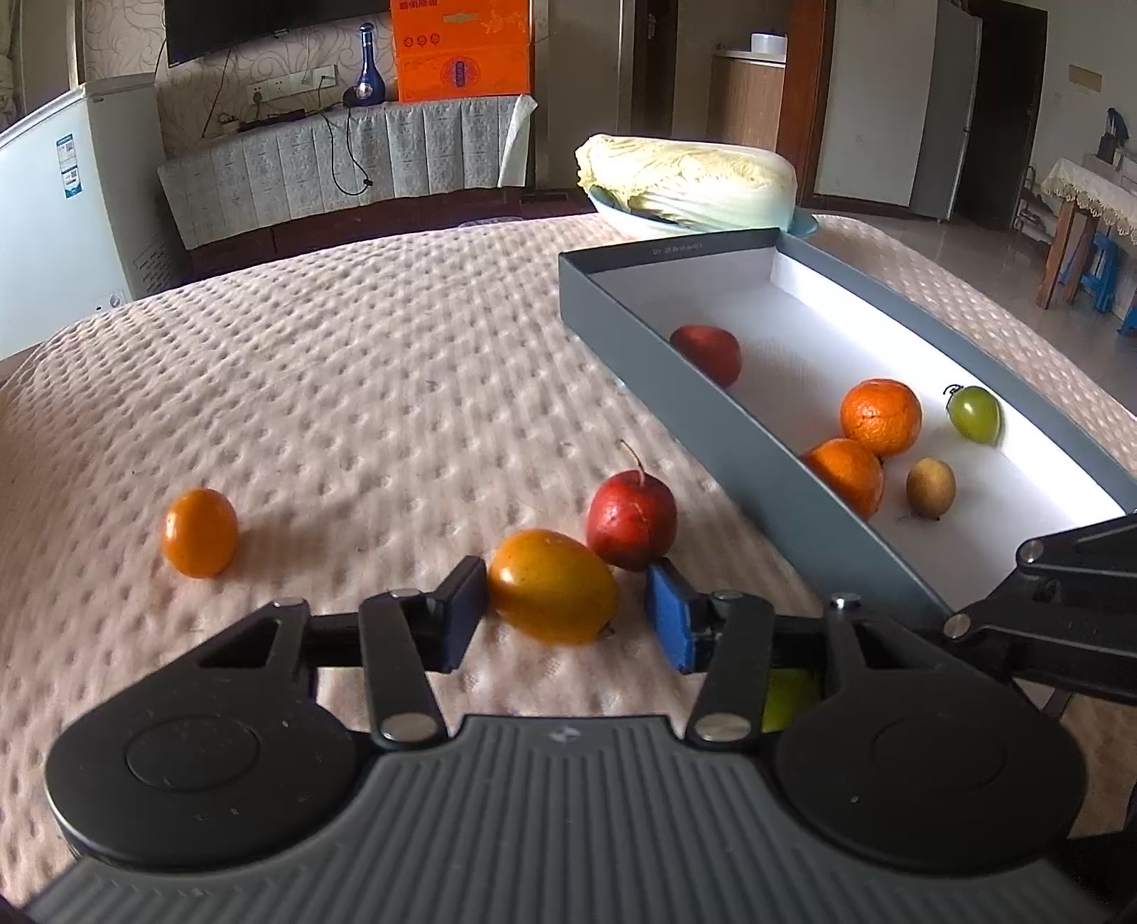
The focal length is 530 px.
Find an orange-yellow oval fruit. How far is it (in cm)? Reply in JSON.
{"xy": [551, 585], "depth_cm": 14.3}
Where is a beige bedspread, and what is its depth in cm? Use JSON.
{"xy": [389, 406], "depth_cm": 24.7}
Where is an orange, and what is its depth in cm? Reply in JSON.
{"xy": [882, 415], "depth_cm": 19.6}
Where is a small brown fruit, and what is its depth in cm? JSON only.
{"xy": [929, 485], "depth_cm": 17.8}
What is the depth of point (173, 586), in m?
0.160
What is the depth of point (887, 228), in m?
2.308
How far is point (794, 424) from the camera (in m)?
0.232
